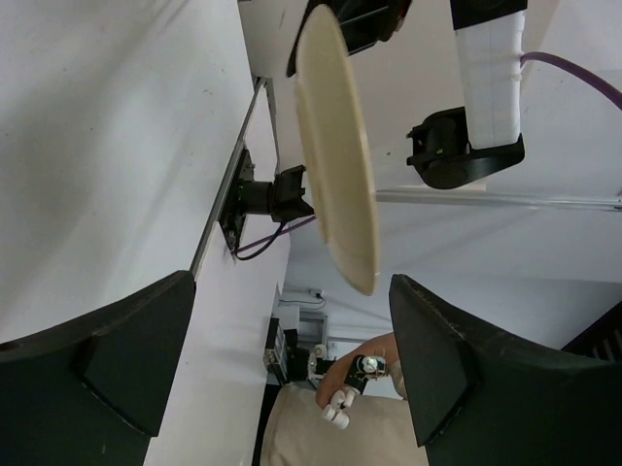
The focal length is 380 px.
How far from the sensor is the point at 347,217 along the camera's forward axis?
0.528ft

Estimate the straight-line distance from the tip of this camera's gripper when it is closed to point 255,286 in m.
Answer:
0.728

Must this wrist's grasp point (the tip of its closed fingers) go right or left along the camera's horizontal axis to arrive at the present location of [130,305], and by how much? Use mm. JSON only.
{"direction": "left", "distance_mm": 43}

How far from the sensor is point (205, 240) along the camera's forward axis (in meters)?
0.573

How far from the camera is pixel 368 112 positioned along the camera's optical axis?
34.90 inches

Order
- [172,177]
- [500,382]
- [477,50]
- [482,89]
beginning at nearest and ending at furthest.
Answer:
1. [500,382]
2. [477,50]
3. [482,89]
4. [172,177]

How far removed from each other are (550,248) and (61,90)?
1.451 meters

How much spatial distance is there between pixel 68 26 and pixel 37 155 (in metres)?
0.105

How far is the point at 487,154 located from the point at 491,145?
12 millimetres

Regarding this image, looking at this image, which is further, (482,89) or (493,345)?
(482,89)

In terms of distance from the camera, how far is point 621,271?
53.75 inches

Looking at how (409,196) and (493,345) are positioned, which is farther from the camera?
(409,196)

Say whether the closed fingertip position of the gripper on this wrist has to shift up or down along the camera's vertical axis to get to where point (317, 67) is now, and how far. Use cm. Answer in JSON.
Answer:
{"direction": "up", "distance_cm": 8.5}

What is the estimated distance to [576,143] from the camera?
35.90 inches

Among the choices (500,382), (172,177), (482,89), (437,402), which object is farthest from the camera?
(172,177)

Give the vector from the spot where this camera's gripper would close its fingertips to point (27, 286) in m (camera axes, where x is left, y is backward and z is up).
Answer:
(0.186, -0.112, -0.018)

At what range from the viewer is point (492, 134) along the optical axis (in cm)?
44.7

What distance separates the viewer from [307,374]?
4.207 ft

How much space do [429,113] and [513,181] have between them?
334 millimetres

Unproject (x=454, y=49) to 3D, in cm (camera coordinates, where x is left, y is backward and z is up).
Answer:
(-30.1, -75.6, 37.6)

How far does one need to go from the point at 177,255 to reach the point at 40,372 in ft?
1.427

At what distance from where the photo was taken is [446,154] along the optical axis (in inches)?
19.39

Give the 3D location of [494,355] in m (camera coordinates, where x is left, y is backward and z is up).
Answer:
(-0.035, -0.069, -0.022)

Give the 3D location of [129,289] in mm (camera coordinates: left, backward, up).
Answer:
(176, -383, -53)

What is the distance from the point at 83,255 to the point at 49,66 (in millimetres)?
145

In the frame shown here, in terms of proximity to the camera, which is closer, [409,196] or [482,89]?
[482,89]

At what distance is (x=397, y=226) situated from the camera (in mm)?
1290
